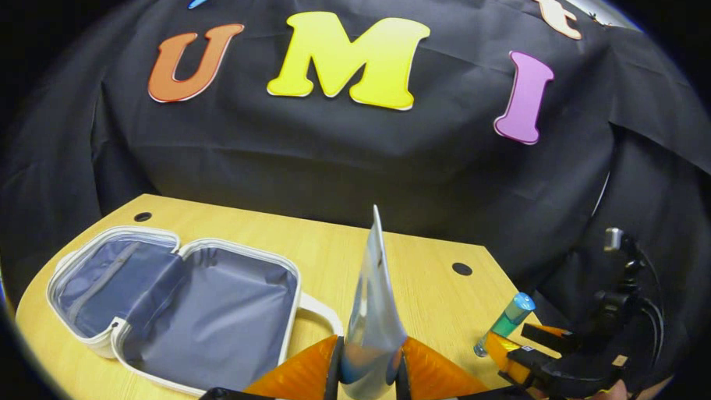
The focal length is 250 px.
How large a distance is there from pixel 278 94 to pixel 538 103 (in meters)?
0.658

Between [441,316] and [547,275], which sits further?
[547,275]

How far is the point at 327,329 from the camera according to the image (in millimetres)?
302

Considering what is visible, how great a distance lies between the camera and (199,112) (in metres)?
0.538

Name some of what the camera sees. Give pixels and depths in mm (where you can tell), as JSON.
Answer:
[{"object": "small white suitcase", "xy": [187, 309], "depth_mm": 262}, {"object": "silvery sachet", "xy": [370, 313]}, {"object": "bottle", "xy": [505, 323], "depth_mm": 251}]

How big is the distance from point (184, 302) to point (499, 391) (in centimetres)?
38.6

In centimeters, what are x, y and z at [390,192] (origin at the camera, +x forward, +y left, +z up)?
(60.1, -8.4, 2.0)

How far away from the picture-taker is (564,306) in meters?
0.514

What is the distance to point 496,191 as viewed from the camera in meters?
0.577

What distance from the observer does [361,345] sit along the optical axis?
9.2 cm

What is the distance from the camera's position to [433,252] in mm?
574

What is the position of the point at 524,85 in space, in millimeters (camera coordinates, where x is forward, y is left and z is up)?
(470, -423, 362)

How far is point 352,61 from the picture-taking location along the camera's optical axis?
49.4 centimetres

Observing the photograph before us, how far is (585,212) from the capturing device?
540 millimetres

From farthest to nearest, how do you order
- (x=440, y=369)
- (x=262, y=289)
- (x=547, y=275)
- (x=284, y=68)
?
1. (x=547, y=275)
2. (x=284, y=68)
3. (x=262, y=289)
4. (x=440, y=369)

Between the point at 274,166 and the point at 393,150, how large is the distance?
0.288 metres

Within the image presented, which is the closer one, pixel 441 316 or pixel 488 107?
pixel 441 316

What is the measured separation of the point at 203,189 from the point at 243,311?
1.542 ft
